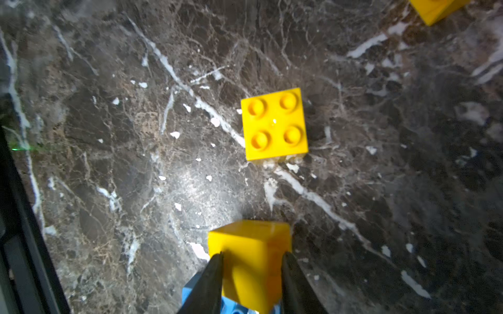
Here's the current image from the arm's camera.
Prompt: I need the distance from the fingertips to the yellow lego brick @ (273, 112). [cm] Round it.
Response: 8

